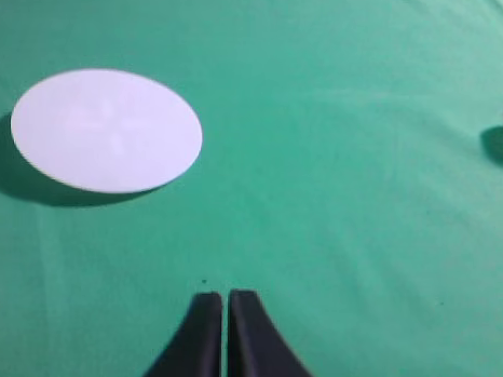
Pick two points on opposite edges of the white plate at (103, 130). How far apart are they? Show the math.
Physical size: about 11.7 cm
Edge pixels: (12, 131), (201, 131)
Apparent size = 201 - 12 = 189 px
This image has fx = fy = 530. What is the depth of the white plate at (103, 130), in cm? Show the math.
Depth = focal length * physical size / apparent size = 530 * 11.7 / 189 = 32.8 cm
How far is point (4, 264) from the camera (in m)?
0.269
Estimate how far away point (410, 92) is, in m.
0.402
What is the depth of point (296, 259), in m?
0.281
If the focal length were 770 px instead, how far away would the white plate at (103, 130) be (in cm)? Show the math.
Depth = focal length * physical size / apparent size = 770 * 11.7 / 189 = 47.7 cm
